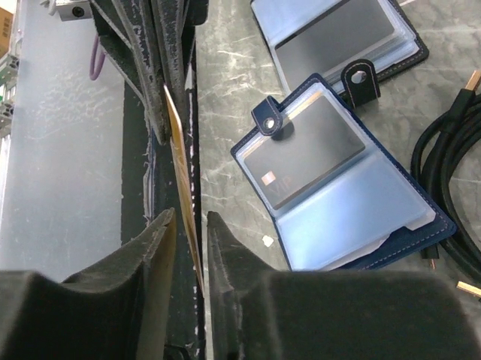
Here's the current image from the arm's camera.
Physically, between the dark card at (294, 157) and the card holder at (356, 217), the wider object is the card holder.
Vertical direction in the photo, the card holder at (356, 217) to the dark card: up.
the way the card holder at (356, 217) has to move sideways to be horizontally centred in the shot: left.
